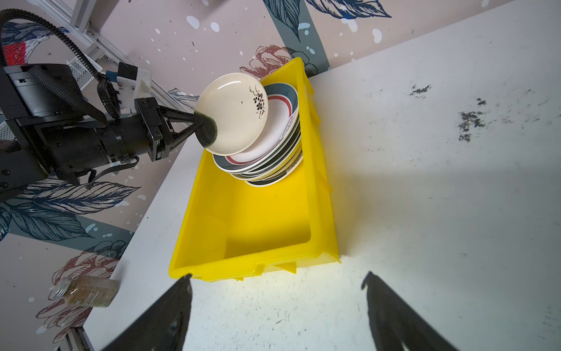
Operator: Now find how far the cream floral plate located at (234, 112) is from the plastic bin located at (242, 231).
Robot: 21.7 cm
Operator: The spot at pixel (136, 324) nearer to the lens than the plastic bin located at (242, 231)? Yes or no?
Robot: yes
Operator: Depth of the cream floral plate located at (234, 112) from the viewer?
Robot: 38.6 cm
